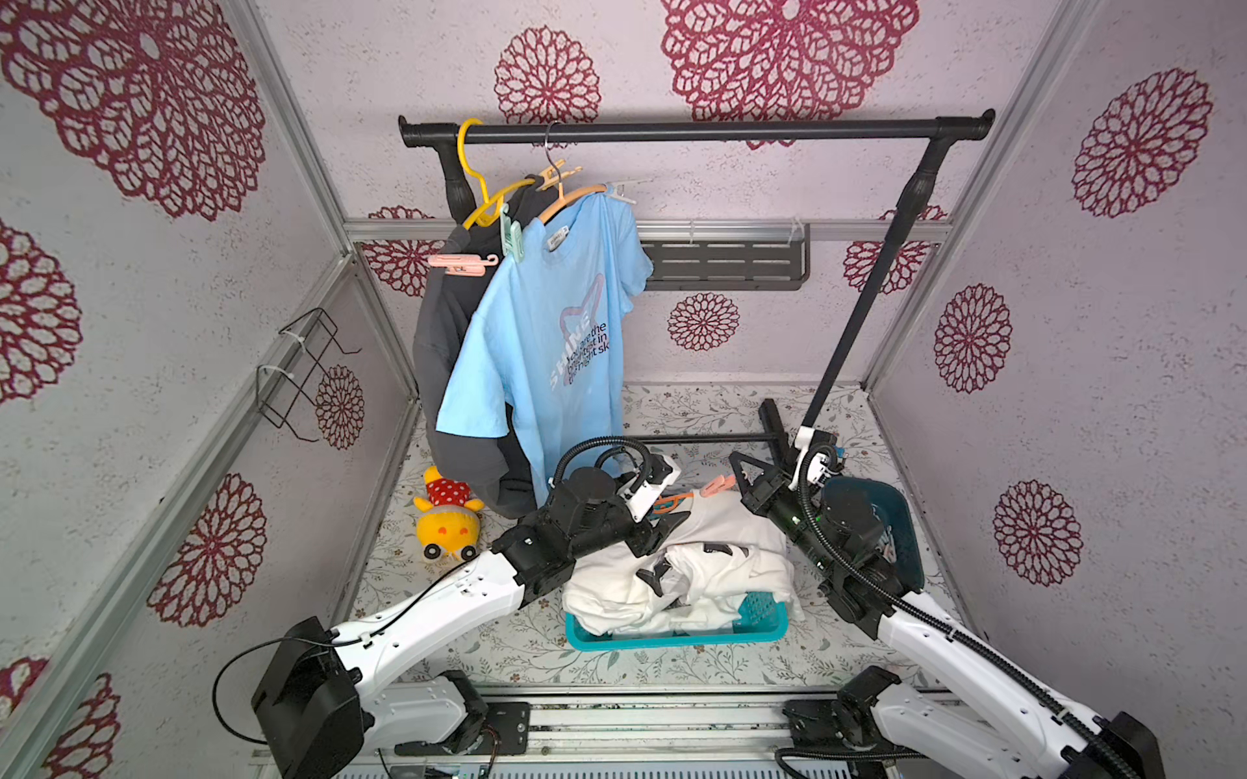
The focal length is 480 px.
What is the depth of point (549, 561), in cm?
55.4
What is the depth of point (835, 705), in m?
0.690
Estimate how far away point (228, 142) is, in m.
0.689
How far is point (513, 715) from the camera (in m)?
0.764
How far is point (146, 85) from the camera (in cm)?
57.0
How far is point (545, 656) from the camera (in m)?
0.831
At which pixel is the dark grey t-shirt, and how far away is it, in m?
(492, 478), 0.733 m
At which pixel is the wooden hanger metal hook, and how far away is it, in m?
(564, 200), 0.587 m
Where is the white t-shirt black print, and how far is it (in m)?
(725, 548), 0.797 m
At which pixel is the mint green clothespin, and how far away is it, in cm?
(511, 230), 49.8 cm
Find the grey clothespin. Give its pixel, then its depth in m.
(619, 191), 0.688 m
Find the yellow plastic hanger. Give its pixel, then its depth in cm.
(491, 209), 62.1 cm
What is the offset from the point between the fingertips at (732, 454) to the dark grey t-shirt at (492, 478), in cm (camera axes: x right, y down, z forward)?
-36.5, 3.7, -0.1
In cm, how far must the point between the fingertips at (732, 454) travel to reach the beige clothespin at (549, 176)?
48.5
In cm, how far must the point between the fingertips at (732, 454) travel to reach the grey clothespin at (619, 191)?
41.6
